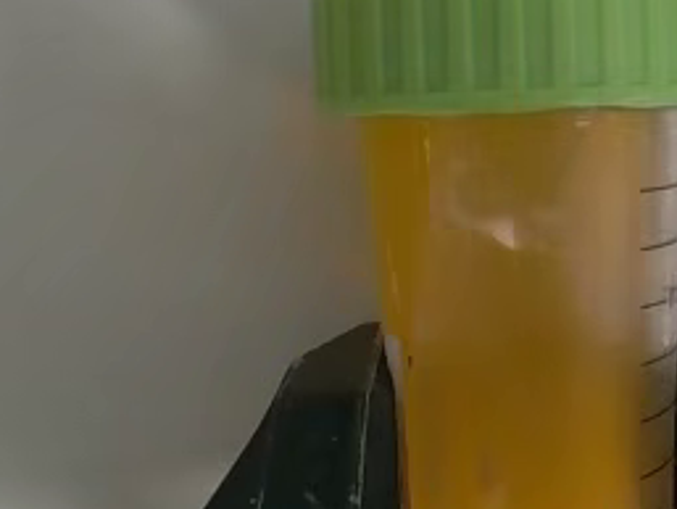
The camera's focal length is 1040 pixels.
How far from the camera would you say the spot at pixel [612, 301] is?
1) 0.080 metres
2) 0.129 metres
1
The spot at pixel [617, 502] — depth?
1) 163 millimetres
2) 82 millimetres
2
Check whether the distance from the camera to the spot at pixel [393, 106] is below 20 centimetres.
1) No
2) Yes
2
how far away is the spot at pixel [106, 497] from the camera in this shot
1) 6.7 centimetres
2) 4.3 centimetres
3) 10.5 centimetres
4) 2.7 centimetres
3
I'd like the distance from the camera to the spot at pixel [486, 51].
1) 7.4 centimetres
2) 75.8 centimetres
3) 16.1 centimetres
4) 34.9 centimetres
1
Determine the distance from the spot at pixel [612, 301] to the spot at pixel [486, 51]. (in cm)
2.2 centimetres
